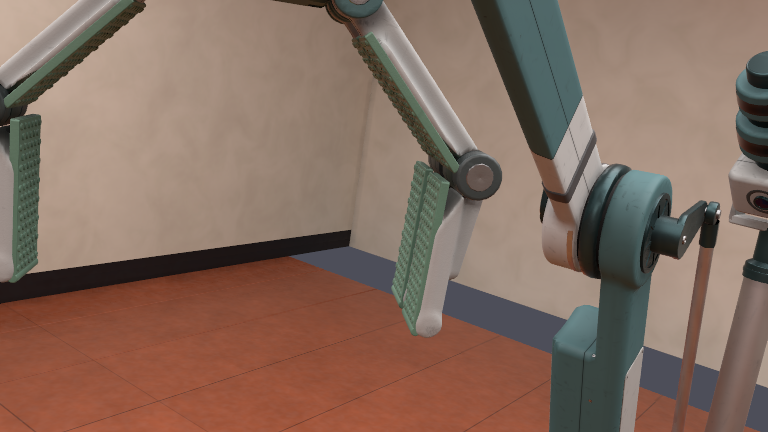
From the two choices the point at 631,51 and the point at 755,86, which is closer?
the point at 755,86

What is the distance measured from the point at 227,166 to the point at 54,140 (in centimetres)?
147.9

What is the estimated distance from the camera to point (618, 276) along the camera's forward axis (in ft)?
2.389

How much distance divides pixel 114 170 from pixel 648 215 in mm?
4828

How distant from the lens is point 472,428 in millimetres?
3860

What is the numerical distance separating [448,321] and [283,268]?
160.3 centimetres

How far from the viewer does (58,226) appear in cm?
478.2

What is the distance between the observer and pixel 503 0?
0.492m

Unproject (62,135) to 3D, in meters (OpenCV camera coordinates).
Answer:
(-2.089, -0.523, 4.656)

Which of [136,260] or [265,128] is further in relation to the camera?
[265,128]

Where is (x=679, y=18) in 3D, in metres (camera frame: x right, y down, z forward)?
(2.185, -1.460, 5.297)

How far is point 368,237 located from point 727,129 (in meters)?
3.441

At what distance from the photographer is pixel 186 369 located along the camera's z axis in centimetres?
405.5

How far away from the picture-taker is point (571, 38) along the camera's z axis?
580.2 centimetres

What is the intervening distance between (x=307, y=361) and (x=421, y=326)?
13.826 feet

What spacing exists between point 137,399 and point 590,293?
3697 mm

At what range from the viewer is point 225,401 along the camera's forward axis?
3.754 metres

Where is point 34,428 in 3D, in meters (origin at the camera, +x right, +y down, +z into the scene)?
(-1.583, 0.963, 3.246)

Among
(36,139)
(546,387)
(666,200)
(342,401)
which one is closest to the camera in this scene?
(36,139)

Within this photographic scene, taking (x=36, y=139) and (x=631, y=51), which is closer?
(x=36, y=139)

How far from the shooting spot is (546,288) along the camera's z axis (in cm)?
609.0

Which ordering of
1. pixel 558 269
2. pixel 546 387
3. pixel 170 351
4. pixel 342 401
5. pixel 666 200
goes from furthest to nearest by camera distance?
1. pixel 558 269
2. pixel 546 387
3. pixel 170 351
4. pixel 342 401
5. pixel 666 200

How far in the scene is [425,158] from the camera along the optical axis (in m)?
6.733
